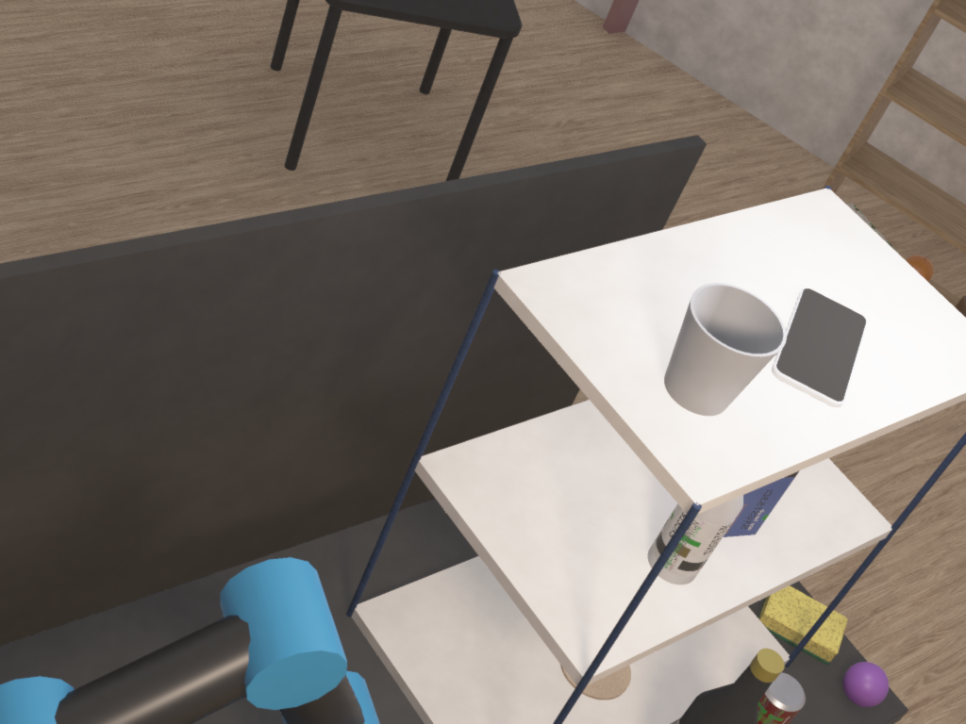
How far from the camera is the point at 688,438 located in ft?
4.357

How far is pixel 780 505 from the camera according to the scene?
1.712 meters

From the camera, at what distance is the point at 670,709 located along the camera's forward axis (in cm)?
180.4

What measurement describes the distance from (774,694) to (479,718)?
33.8 centimetres

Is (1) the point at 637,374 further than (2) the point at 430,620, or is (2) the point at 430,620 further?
(2) the point at 430,620

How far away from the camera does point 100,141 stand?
3.238 meters

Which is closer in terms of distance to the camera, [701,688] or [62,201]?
[701,688]

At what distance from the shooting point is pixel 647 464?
130.8 centimetres

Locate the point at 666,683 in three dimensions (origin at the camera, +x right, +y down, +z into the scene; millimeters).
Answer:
(224, 393, 1829)

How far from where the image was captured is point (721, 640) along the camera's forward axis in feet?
6.255

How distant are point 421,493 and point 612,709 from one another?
60.7 centimetres

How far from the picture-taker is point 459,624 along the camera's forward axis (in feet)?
5.886

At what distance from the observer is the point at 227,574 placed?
1760 millimetres

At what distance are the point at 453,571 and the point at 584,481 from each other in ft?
0.936

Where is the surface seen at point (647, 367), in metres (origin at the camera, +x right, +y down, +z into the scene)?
(0.151, 0.005, 1.380)

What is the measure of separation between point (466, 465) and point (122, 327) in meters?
0.395

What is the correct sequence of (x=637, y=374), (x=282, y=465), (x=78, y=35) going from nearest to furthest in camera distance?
(x=637, y=374), (x=282, y=465), (x=78, y=35)

